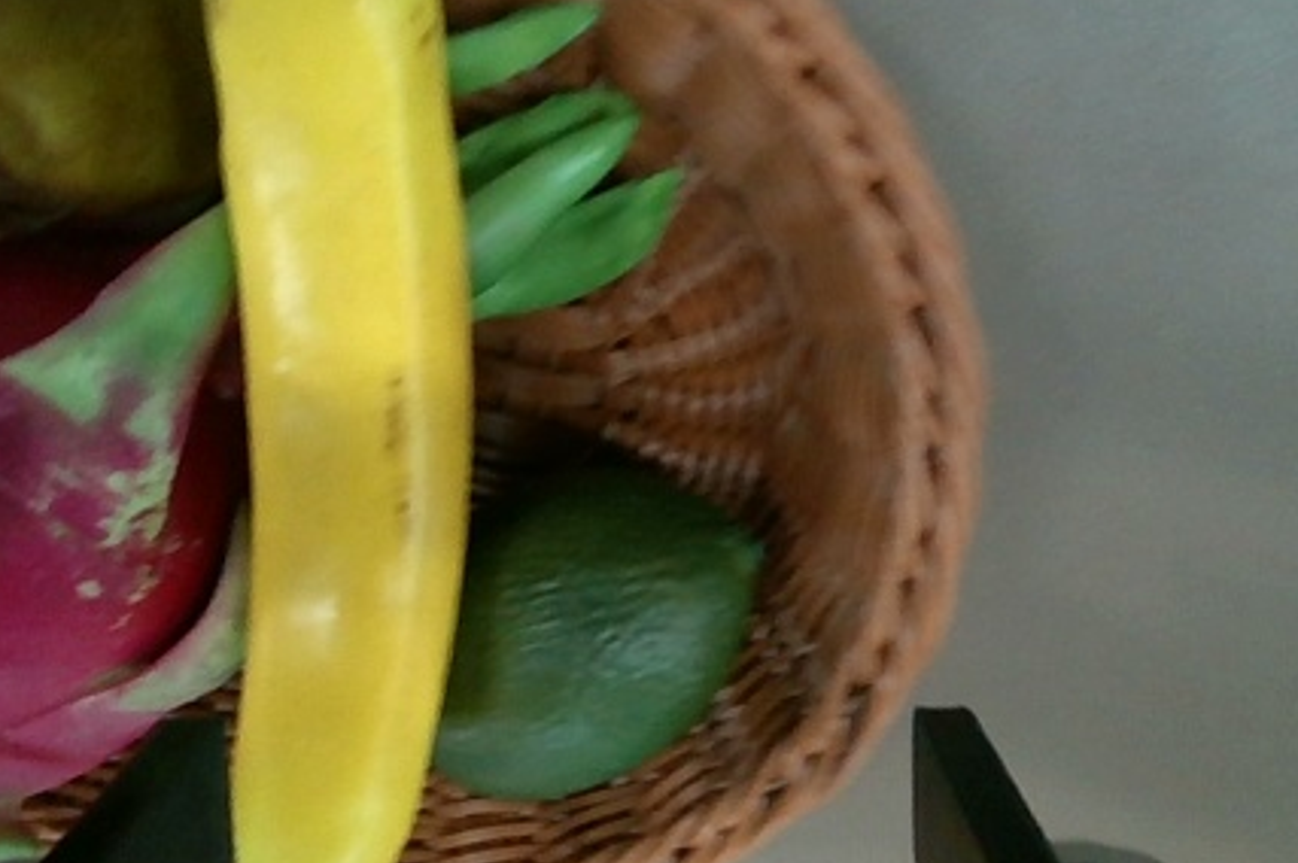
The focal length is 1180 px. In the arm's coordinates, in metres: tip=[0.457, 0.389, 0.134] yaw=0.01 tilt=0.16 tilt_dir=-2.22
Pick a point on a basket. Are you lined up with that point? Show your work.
Basket: pixel (785, 360)
Where the gripper would land: (632, 495)
Error right in the image ≈ 0.032 m
Error up in the image ≈ 0.019 m
Image right, in the arm's axes = (cos(yaw), sin(yaw)) = (cos(0.01), sin(0.01)) = (1.000, 0.010)
Image up, in the arm's axes = (-sin(yaw), cos(yaw)) = (-0.010, 1.000)
Move = error right × image right + error up × image up = 0.032 × (1.000, 0.010) + 0.019 × (-0.010, 1.000) = (0.032, 0.019) m
New position = tip + move = (0.457, 0.389) + (0.032, 0.019) = (0.489, 0.408) m
Length of the move = √(0.032² + 0.019²) = 0.037 m
Lined up (within 0.02 m)? 0.037 ≥ 0.02, so no
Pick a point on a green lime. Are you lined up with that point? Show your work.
Green lime: pixel (612, 581)
Where the gripper would land: (632, 495)
Error right in the image ≈ -0.002 m
Error up in the image ≈ -0.013 m
Image right, in the arm's axes = (cos(yaw), sin(yaw)) = (cos(0.01), sin(0.01)) = (1.000, 0.010)
Image up, in the arm's axes = (-sin(yaw), cos(yaw)) = (-0.010, 1.000)
Move = error right × image right + error up × image up = -0.002 × (1.000, 0.010) + (-0.013) × (-0.010, 1.000) = (-0.002, -0.013) m
New position = tip + move = (0.457, 0.389) + (-0.002, -0.013) = (0.455, 0.376) m
Length of the move = √((-0.002)² + (-0.013)²) = 0.013 m
Lined up (within 0.02 m)? 0.013 < 0.02, so yes
